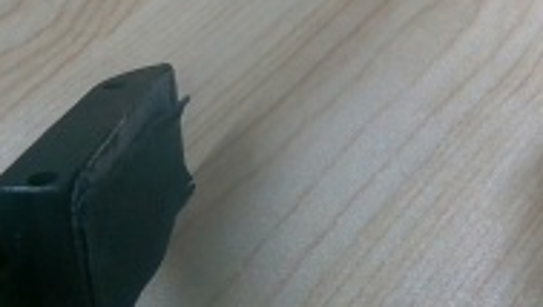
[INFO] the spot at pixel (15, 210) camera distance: 2.7 inches
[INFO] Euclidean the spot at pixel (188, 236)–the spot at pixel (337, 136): 1.2 inches
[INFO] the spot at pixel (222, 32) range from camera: 4.7 inches
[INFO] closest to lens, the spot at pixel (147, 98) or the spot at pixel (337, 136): The spot at pixel (147, 98)
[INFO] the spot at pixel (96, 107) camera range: 3.3 inches
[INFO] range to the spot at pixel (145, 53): 4.7 inches
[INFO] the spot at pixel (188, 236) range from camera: 4.2 inches
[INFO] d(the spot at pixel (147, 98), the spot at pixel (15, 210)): 1.0 inches
